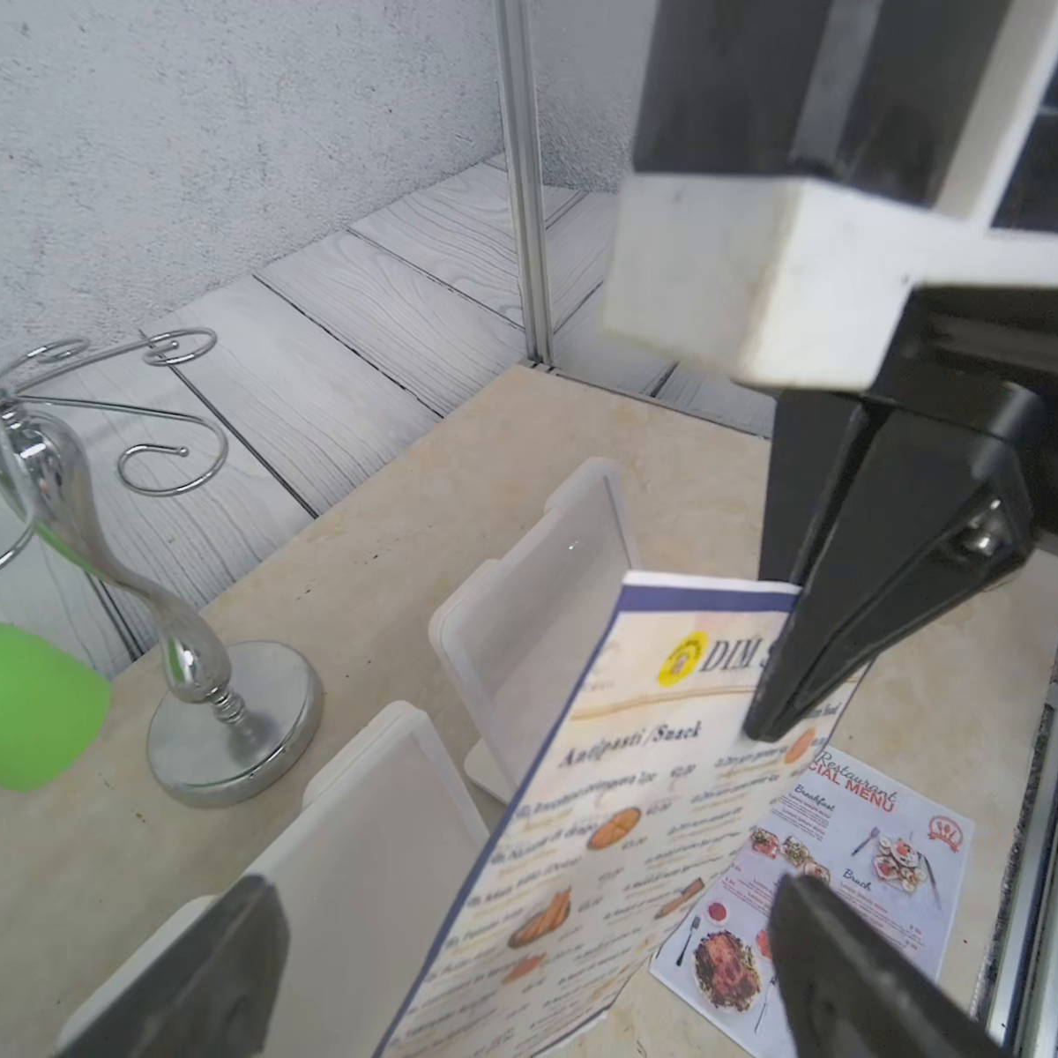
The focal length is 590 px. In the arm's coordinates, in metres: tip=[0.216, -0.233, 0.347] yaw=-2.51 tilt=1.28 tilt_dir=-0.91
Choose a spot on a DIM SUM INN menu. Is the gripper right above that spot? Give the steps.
DIM SUM INN menu: pixel (634, 809)
Where the gripper would land: below the image
Gap right in the image ≈ 0.026 m
Gap up in the image ≈ 0.031 m
Image right, in the arm's axes = (cos(yaw), sin(yaw)) = (cos(-2.51), sin(-2.51)) = (-0.807, -0.590)
Image up, in the arm's axes = (-sin(yaw), cos(yaw)) = (0.590, -0.807)
Move = gap right * image right + gap up * image up = 0.026 * (-0.807, -0.590) + 0.031 * (0.590, -0.807) = (-0.003, -0.040) m
New position = tip + move = (0.216, -0.233) + (-0.003, -0.040) = (0.213, -0.273) m
Length of the move = sqrt((-0.003)^2 + (-0.040)^2) = 0.040 m
Lined up (within 0.02 m)? 0.040 >= 0.02, so no
